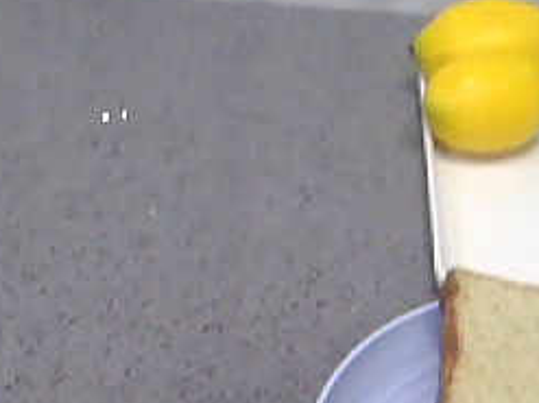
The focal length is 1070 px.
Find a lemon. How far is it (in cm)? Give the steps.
Pixel: (489, 96)
Edges: (487, 53), (487, 153)
Size in the image = 153 − 53 = 100 px
Real size ≈ 5.4 cm
Distance from the camera = focal length × real size ÷ size in the image = 1070 × 5.4 ÷ 100 = 57.8 cm
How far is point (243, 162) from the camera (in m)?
0.590
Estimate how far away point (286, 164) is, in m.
0.590
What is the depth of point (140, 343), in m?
0.469
